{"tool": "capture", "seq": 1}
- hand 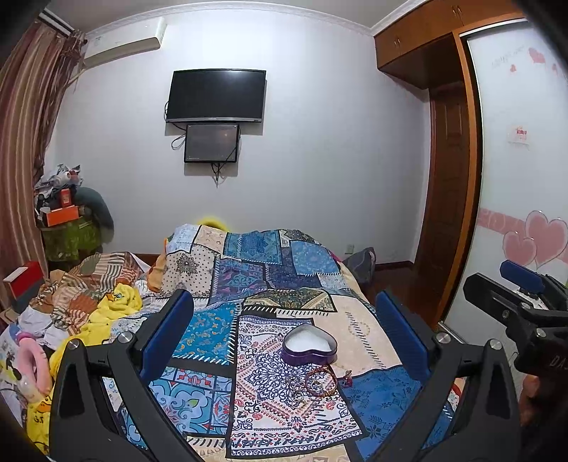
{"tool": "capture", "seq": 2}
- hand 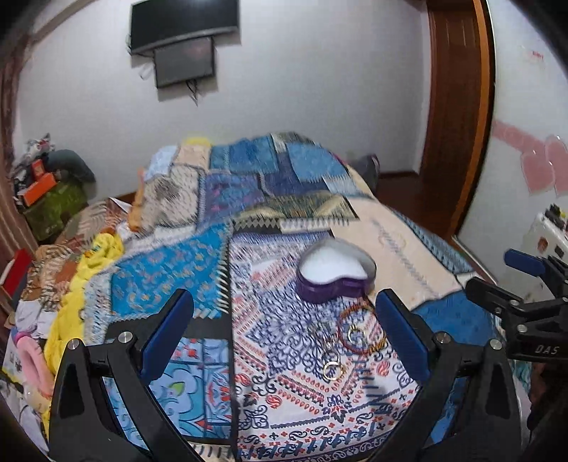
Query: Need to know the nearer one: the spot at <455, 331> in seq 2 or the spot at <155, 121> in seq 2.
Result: spot at <455, 331> in seq 2
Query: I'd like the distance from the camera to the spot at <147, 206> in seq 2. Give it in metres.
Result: 0.59
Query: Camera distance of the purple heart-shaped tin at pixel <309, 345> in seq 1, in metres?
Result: 0.37
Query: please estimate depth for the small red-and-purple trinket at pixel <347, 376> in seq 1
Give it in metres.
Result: 0.30
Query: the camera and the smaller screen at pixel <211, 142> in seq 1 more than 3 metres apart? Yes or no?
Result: no
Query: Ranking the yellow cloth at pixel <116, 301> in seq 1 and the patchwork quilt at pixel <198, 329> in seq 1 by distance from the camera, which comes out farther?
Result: yellow cloth
